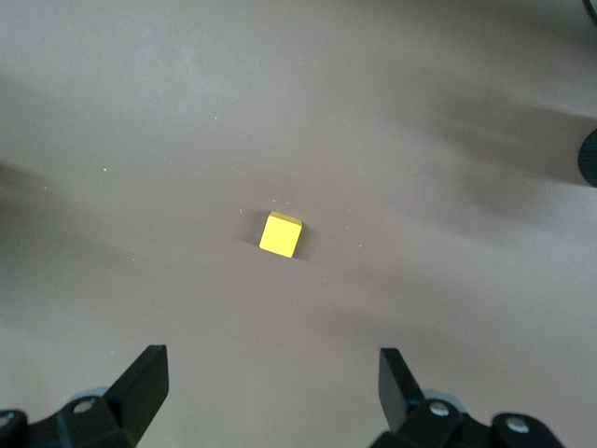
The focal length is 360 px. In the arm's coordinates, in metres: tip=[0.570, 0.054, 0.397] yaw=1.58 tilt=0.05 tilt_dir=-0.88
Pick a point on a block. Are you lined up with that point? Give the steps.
Block: at (281, 234)
Going straight down, the gripper lands at: (300, 230)
Error right in the image ≈ -0.028 m
Error up in the image ≈ -0.006 m
Image right, in the arm's axes = (cos(yaw), sin(yaw)) = (cos(1.58), sin(1.58)) = (-0.009, 1.000)
Image up, in the arm's axes = (-sin(yaw), cos(yaw)) = (-1.000, -0.009)
Move = error right × image right + error up × image up = -0.028 × (-0.009, 1.000) + (-0.006) × (-1.000, -0.009) = (0.006, -0.028) m
New position = tip + move = (0.570, 0.054) + (0.006, -0.028) = (0.576, 0.026) m
Length of the move = √(0.006² + (-0.028)²) = 0.029 m
Lined up (within 0.02 m)? 0.029 ≥ 0.02, so no
